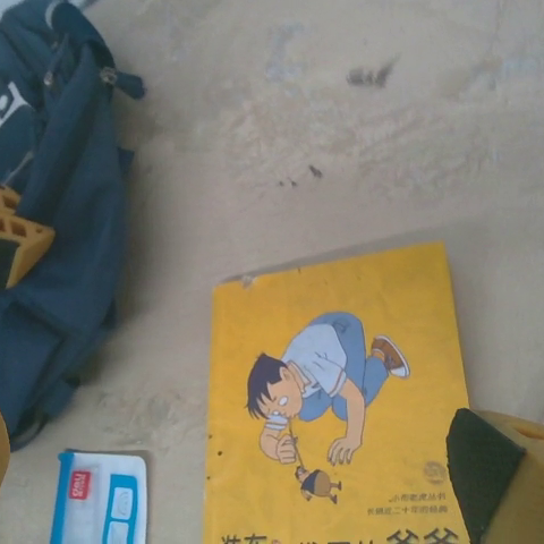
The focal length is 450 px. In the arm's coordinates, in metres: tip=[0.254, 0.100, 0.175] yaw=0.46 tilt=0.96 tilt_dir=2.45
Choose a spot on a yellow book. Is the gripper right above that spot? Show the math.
Yellow book: pixel (339, 390)
Where the gripper would land: (386, 440)
Error right in the image ≈ -0.020 m
Error up in the image ≈ 0.025 m
Image right, in the arm's axes = (cos(yaw), sin(yaw)) = (cos(0.46), sin(0.46)) = (0.896, 0.444)
Image up, in the arm's axes = (-sin(yaw), cos(yaw)) = (-0.444, 0.896)
Move = error right · image right + error up · image up = -0.020 · (0.896, 0.444) + 0.025 · (-0.444, 0.896) = (-0.029, 0.014) m
New position = tip + move = (0.254, 0.100) + (-0.029, 0.014) = (0.225, 0.114) m
Distance to move = √((-0.029)² + 0.014²) = 0.032 m
Lined up (within 0.02 m)? 0.032 ≥ 0.02, so no
